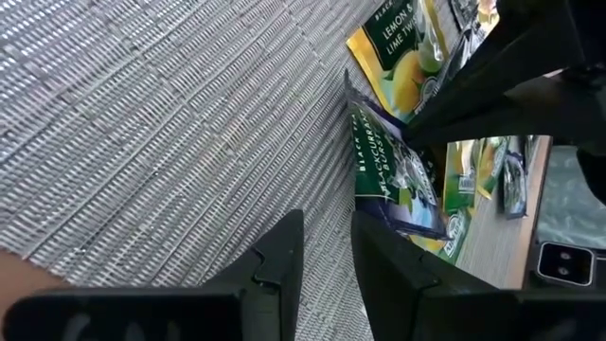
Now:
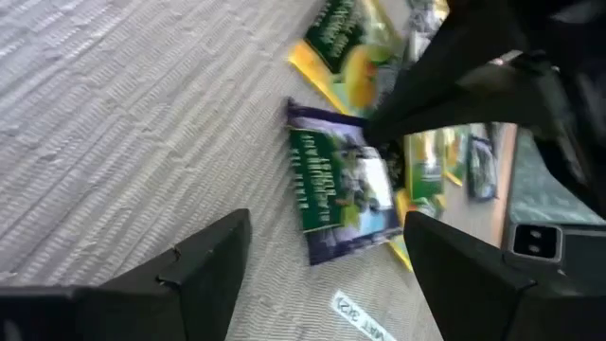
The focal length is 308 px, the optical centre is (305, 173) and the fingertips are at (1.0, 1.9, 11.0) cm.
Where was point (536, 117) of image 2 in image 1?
[591, 133]
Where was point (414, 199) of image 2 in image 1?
[447, 209]
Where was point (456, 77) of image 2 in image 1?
[507, 85]
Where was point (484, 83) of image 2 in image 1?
[534, 94]
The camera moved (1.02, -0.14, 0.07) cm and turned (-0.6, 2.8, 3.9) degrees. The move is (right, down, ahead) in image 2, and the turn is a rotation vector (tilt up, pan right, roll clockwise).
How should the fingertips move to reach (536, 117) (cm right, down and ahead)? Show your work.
Match in image 1: (591, 133)
Lens distortion: small
Without the rotation = (591, 133) rotated by (0.6, -2.8, -3.9) degrees = (561, 113)
Parallax in x = 561 - 536 = 25 px
Pixels from centre = 561 - 305 = 256 px
Depth = (focal length * move right - pixels from centre * move ahead) / parallax = (308 * 1.02 - 256 * 0.07) / 25 = (314.16 - 17.92) / 25 = 296.24 / 25 = 11.8 cm
Right of the camera: about 9.0 cm
Down from the camera: about -2.2 cm
From the fingertips = (right, down, depth) - fingertips = (9.0, -2.2, 11.8) - (1.0, 1.9, 11.0) = (8.0, -4.1, 0.8) cm
Would the fingertips close on that exact spot? no
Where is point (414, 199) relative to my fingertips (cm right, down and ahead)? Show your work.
Match in image 1: (447, 209)
Lens distortion: small
Without the rotation = (447, 209) rotated by (0.6, -2.8, -3.9) degrees = (431, 196)
Parallax in x = 431 - 414 = 17 px
Pixels from centre = 431 - 305 = 126 px
Depth = (focal length * move right - pixels from centre * move ahead) / parallax = (308 * 1.02 - 126 * 0.07) / 17 = (314.16 - 8.82) / 17 = 305.34 / 17 = 18.0 cm
Right of the camera = (x - centre x) * depth / focal length = (414 - 305) * 18.0 / 308 = 6.4 cm
Down from the camera = (y - centre y) * depth / focal length = (199 - 173) * 18.0 / 308 = 1.5 cm
From the fingertips = (right, down, depth) - fingertips = (6.4, 1.5, 18.0) - (1.0, 1.9, 11.0) = (5.4, -0.4, 7.0) cm
Would the fingertips close on that exact spot? no
